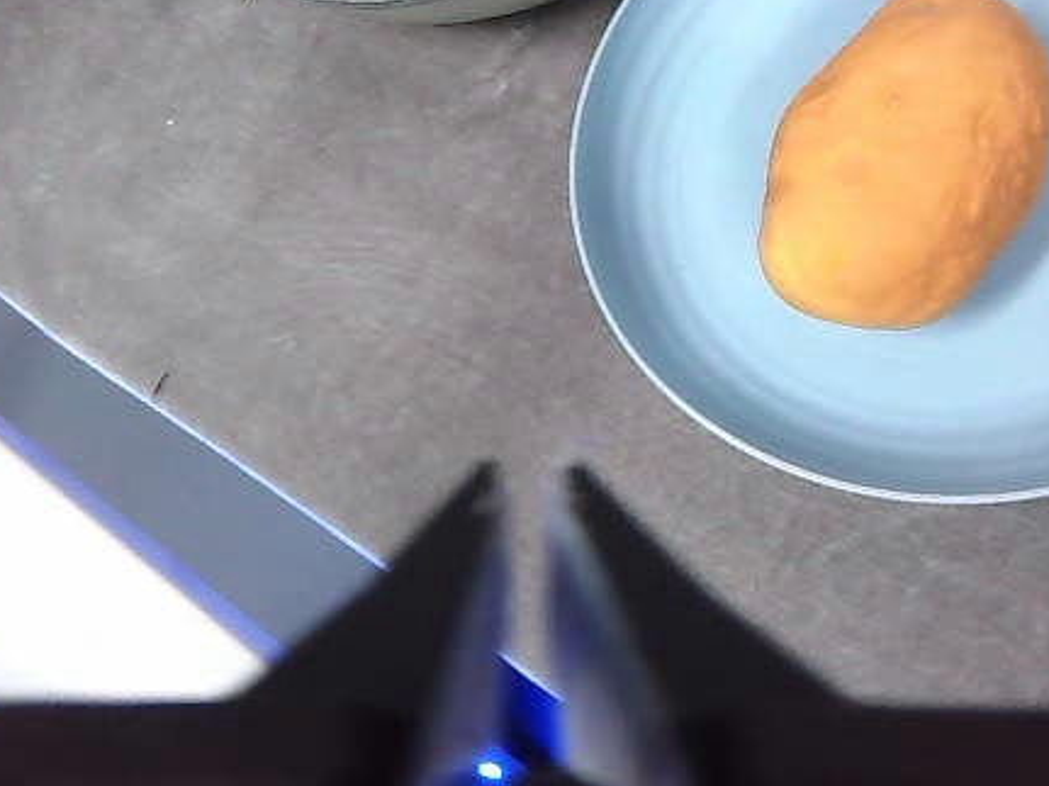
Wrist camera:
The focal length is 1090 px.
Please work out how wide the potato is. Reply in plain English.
I'd put it at 0.061 meters.
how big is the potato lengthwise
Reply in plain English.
It measures roughly 0.087 meters.
